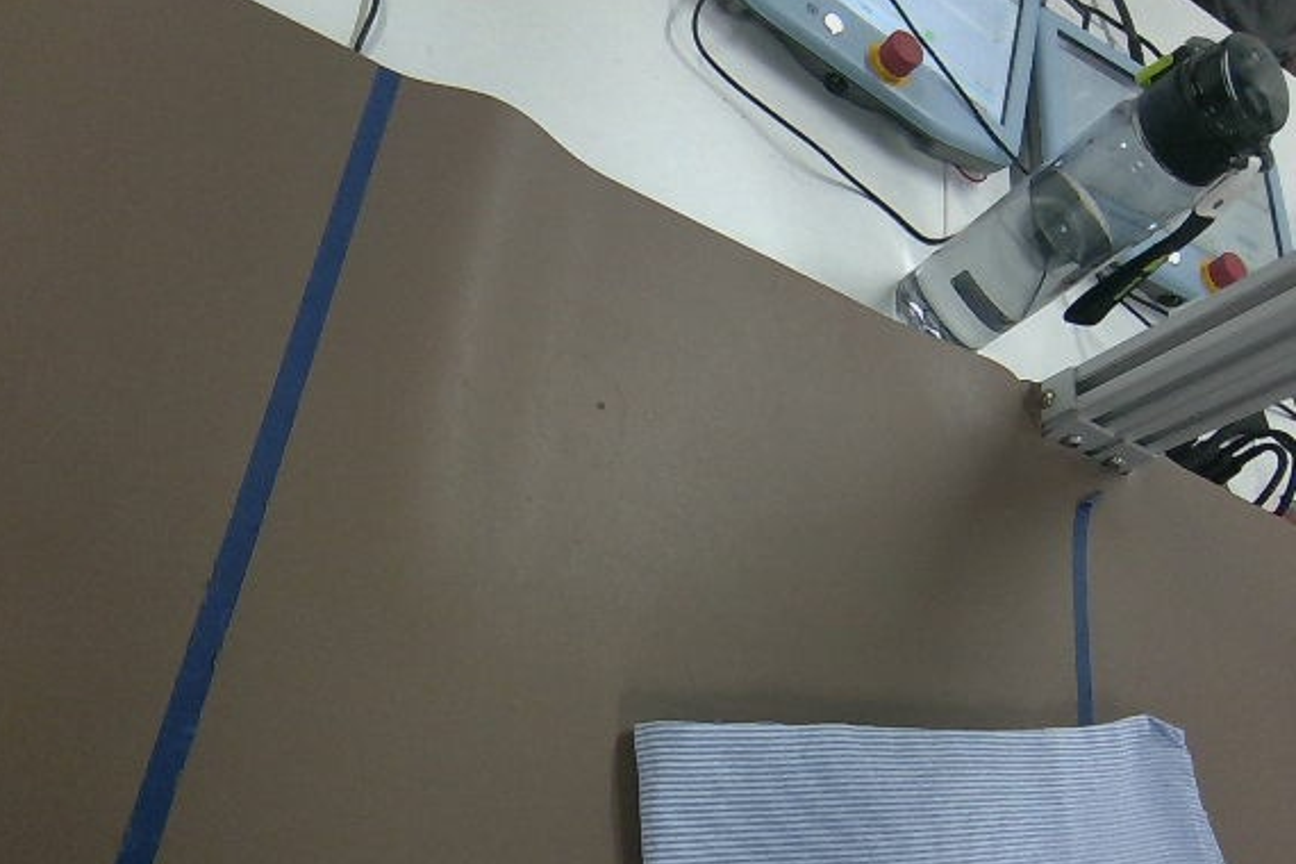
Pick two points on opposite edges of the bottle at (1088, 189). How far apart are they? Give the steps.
True size: about 6.4 cm
Edge pixels: (1061, 155), (1133, 243)
Apparent size = sqrt((1133 - 1061)^2 + (243 - 155)^2) = 114 px
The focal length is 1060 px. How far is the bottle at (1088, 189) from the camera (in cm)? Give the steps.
Depth = focal length * true size / apparent size = 1060 * 6.4 / 114 = 59.5 cm
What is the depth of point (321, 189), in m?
0.410
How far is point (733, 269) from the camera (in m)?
0.498
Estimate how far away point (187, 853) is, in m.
0.314
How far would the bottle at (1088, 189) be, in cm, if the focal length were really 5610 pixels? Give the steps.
Depth = focal length * true size / apparent size = 5610 * 6.4 / 114 = 314.9 cm
